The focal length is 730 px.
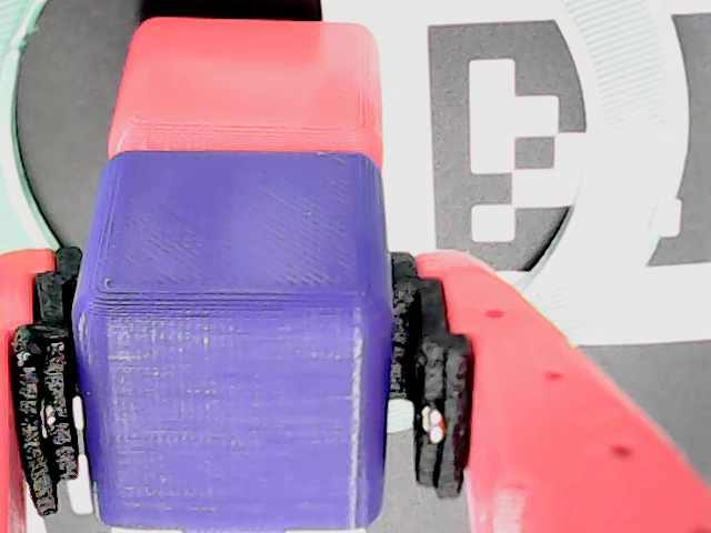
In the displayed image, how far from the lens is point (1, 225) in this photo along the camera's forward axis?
85 millimetres
